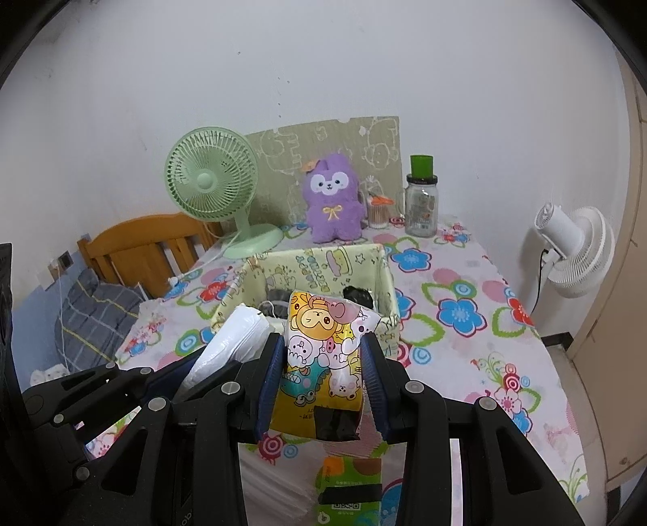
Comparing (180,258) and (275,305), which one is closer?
(275,305)

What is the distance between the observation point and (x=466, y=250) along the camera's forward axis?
1.534ft

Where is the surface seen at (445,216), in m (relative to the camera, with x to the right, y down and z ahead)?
(0.347, -0.172, 0.625)

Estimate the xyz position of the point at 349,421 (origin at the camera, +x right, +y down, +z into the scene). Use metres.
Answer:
(0.014, 0.070, 0.106)

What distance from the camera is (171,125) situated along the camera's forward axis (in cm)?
55.8

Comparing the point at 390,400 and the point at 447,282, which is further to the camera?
the point at 447,282

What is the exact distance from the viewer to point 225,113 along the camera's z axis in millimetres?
541

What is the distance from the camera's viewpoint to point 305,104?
520mm

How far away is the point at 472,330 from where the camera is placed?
29.7cm

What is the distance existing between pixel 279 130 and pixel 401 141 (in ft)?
1.04

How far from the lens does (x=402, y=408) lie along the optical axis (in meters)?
0.07

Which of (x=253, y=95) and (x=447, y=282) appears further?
(x=253, y=95)

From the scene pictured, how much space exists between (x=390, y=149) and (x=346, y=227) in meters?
0.24

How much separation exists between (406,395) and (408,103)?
0.65m

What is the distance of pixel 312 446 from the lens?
0.693 ft

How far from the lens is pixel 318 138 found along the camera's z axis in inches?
22.44

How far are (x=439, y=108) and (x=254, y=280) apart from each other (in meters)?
0.60
